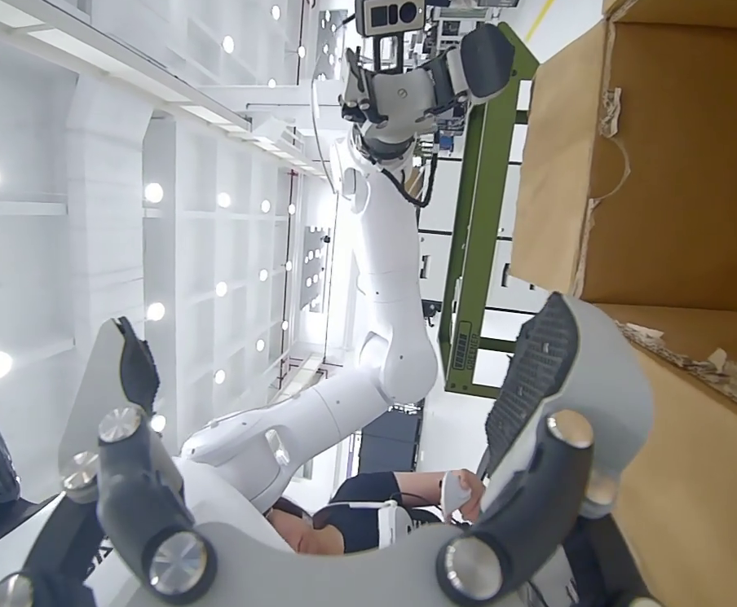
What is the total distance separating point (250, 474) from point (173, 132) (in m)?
5.309

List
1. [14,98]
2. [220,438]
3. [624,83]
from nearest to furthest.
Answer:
[624,83] < [220,438] < [14,98]

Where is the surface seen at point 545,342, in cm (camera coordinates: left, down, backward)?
(-4.2, 0.9, -9.5)

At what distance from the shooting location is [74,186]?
3690 millimetres

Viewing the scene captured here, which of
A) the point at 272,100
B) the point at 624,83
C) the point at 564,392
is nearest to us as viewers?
the point at 564,392

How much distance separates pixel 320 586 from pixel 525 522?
0.111 feet

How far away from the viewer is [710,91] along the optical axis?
0.311 metres

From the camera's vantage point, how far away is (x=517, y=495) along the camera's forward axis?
0.222 feet

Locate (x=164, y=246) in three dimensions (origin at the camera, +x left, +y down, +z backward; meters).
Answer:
(2.723, -0.749, -4.883)

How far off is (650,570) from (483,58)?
37.3 centimetres

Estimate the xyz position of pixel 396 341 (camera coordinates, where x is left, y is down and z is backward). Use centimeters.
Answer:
(-3.3, 5.2, -53.4)

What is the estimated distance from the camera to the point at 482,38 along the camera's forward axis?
0.318 meters

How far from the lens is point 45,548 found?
0.207 ft

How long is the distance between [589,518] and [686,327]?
9.96 inches

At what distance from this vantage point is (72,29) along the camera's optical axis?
2988 millimetres

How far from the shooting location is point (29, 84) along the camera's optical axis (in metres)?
3.131

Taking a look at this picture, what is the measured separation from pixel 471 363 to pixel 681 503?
664 millimetres

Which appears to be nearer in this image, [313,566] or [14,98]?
[313,566]

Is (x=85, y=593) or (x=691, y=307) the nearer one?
(x=85, y=593)

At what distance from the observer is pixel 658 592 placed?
0.196 m

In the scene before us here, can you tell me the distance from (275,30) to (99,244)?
4.391m

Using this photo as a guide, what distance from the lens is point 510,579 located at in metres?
0.057

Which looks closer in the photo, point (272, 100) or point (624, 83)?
point (624, 83)
